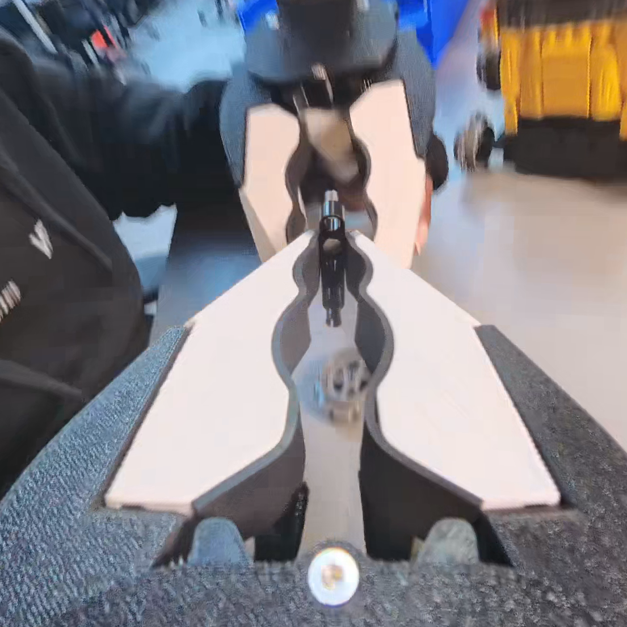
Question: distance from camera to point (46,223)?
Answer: It's roughly 29.5 centimetres from the lens.

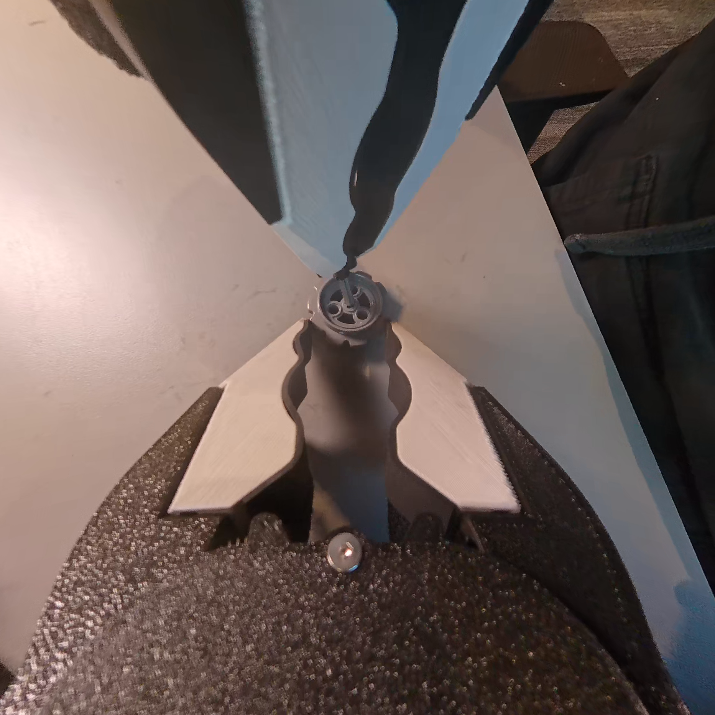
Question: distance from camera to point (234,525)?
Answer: It's roughly 6.2 centimetres from the lens.

